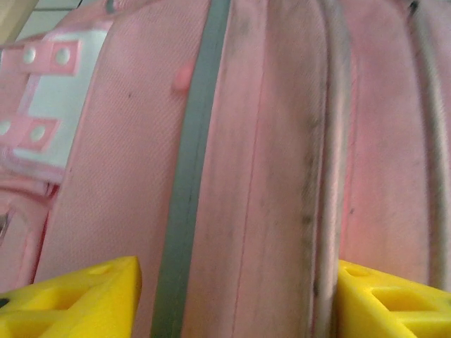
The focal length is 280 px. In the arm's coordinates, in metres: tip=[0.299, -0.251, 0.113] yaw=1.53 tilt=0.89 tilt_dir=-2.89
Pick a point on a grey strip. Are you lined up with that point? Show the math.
Grey strip: at (187, 177)
Where the gripper would land if lowered vertically: (230, 272)
Error right in the image ≈ -0.017 m
Error up in the image ≈ 0.036 m
Image right, in the arm's axes = (cos(yaw), sin(yaw)) = (cos(1.53), sin(1.53)) = (0.041, 0.999)
Image up, in the arm's axes = (-sin(yaw), cos(yaw)) = (-0.999, 0.041)
Move = error right * image right + error up * image up = -0.017 * (0.041, 0.999) + 0.036 * (-0.999, 0.041) = (-0.037, -0.016) m
Target = tip + move = (0.299, -0.251) + (-0.037, -0.016) = (0.262, -0.267) m
Length of the move = sqrt((-0.037)^2 + (-0.016)^2) = 0.040 m
Lined up (within 0.02 m)? 0.040 >= 0.02, so no
